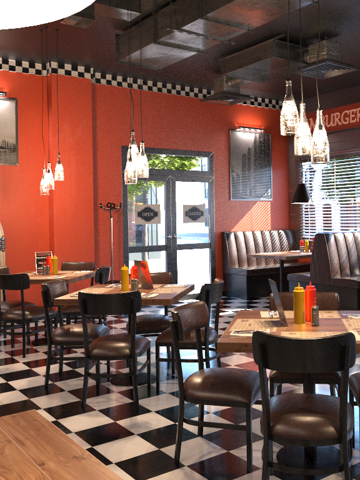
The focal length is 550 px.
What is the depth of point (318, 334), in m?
2.87
